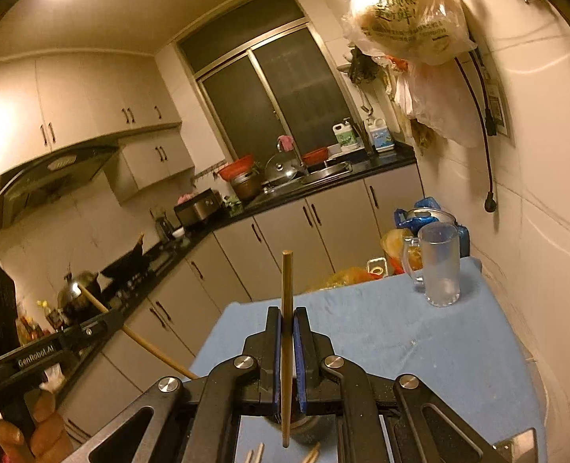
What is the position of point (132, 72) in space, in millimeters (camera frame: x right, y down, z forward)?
(-1226, -1343, 1377)

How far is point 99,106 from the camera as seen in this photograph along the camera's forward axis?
107.8cm

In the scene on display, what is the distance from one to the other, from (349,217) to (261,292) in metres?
0.896

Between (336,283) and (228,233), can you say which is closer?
(336,283)

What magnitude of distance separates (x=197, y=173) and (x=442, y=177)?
76.14 inches

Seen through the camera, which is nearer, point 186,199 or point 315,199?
point 315,199

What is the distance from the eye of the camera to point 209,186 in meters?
2.110

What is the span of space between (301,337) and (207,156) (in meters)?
2.150

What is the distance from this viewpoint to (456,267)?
357mm

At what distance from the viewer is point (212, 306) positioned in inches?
57.32

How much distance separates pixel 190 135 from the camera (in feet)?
6.390

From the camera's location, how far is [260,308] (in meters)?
0.638

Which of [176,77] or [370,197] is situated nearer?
[370,197]

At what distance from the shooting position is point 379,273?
1.029 meters

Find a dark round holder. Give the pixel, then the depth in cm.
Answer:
[295, 420], 22.3 cm

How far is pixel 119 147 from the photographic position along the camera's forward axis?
1.138m

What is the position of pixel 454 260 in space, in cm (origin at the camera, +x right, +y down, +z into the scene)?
(29.9, 4.4, 35.1)

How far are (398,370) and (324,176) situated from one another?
133.2cm
